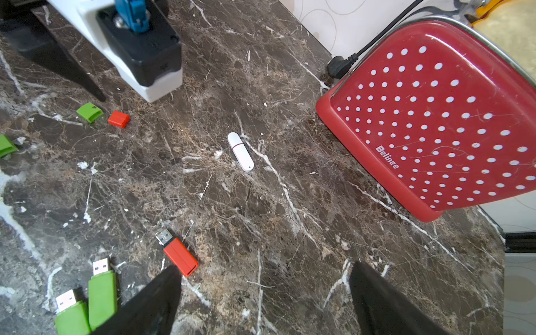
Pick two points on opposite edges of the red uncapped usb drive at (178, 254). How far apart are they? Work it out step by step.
Real span ≈ 5.4 cm
Opposite edges: (160, 232), (193, 271)
Apparent span = √((193 − 160)² + (271 − 232)²) = 51 px
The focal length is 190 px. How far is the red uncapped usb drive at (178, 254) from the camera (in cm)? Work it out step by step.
Distance = focal length × real span ÷ apparent span = 190 × 5.4 ÷ 51 = 20.1 cm
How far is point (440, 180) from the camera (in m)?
0.266
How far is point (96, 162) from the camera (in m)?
0.215
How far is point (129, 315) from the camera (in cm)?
6.2
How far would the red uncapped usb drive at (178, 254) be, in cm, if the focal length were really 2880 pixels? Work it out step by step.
Distance = focal length × real span ÷ apparent span = 2880 × 5.4 ÷ 51 = 304.9 cm
